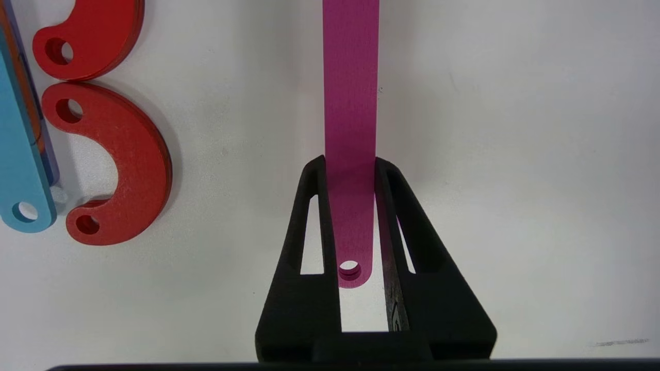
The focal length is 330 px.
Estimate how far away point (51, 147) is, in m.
0.143
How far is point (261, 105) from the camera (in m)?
0.144
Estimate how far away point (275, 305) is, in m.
0.072
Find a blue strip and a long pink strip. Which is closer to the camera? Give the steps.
Blue strip: pixel (20, 154), depth ≈ 13.2 cm
Long pink strip: pixel (350, 103), depth ≈ 11.1 cm
Comparison: 11.1 < 13.2
Answer: long pink strip
